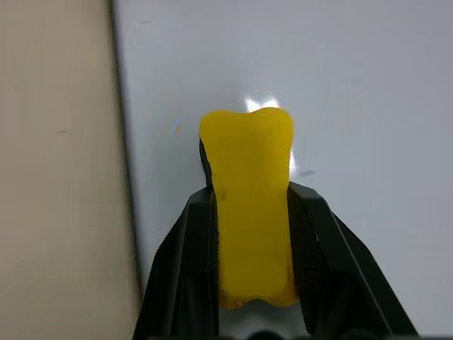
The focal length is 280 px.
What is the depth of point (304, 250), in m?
0.073
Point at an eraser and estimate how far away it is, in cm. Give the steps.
Position in the image: (248, 142)
Opposite edges: (246, 112), (251, 299)
Size in the image = √((251 - 246)² + (299 - 112)²) = 187 px
True size ≈ 6.0 cm
Depth = focal length · true size / size in the image = 280 · 6.0 / 187 = 9.0 cm
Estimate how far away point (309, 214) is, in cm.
7.3
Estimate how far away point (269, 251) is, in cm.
8.4
